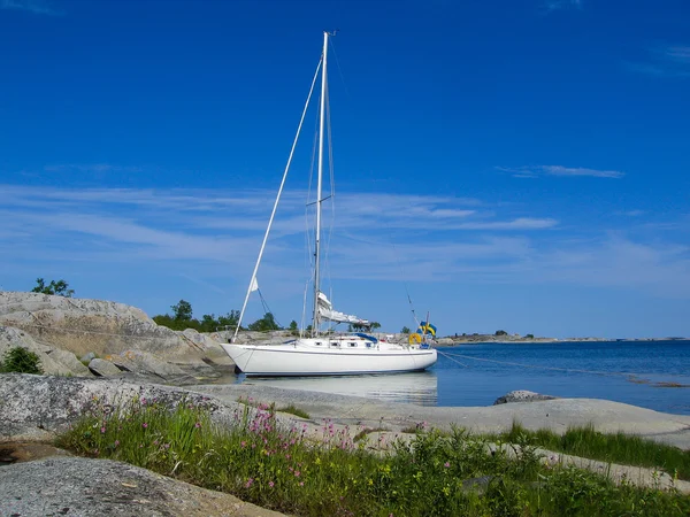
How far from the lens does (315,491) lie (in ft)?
18.4

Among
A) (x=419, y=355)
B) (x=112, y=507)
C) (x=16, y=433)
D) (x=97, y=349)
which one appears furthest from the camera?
(x=419, y=355)

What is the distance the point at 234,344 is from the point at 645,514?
35287 millimetres

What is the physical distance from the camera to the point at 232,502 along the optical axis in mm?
5312

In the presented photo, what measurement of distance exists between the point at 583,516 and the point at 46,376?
643 cm

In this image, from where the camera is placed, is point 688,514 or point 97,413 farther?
point 97,413

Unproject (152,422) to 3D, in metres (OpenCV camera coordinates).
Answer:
(-1.97, 1.68, 6.77)

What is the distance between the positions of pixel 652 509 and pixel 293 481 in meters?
3.20

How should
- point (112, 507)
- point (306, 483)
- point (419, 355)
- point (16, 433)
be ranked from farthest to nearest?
point (419, 355) > point (16, 433) > point (306, 483) > point (112, 507)

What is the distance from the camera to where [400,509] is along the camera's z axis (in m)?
5.41

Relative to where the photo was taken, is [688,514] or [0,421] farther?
[0,421]

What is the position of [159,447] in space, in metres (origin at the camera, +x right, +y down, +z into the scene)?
(-1.75, 1.78, 6.22)

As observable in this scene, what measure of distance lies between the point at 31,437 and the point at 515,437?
758 centimetres

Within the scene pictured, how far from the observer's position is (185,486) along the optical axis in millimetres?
5289

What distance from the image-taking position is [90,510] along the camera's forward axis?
4.27 m

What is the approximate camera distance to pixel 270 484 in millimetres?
5469

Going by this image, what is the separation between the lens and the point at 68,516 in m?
4.15

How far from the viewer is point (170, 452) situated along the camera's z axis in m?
6.07

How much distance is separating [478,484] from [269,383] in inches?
1226

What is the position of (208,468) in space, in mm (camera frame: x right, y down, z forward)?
(-1227, 1890, 5953)

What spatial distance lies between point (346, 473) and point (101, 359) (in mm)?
27352

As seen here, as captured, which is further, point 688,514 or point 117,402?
point 117,402

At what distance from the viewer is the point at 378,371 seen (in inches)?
1687
